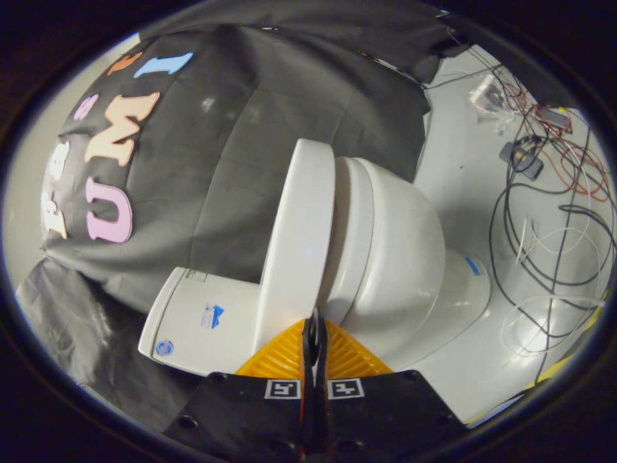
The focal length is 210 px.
<question>how much further back is the spot at pixel <200, 143> compared to the pale floor at pixel <460, 167>
A: 12.2 centimetres
B: 8.3 centimetres
C: 5.6 centimetres
D: 17.9 centimetres</question>
<answer>A</answer>
<question>Depth of the white toilet lid at pixel <299, 238> from the viewer?
A: 13.2 centimetres
B: 25.7 centimetres</question>
<answer>A</answer>
<question>What distance separates the white cistern at pixel <204, 318> from the camera?
A: 42.2 centimetres
B: 10.1 centimetres
C: 20.7 centimetres</question>
<answer>A</answer>
<question>How far does the camera sit from the spot at pixel <153, 267>?
A: 69.7 centimetres
B: 41.5 centimetres
C: 116.9 centimetres
D: 24.7 centimetres</question>
<answer>A</answer>
<question>What is the depth value of the black cloth at pixel <286, 96>?
A: 28.3 centimetres
B: 60.4 centimetres</question>
<answer>B</answer>
<question>Which one is farther, camera-wise: the spot at pixel <474, 166> or the spot at pixel <254, 206>?
A: the spot at pixel <474, 166>
B: the spot at pixel <254, 206></question>
<answer>B</answer>
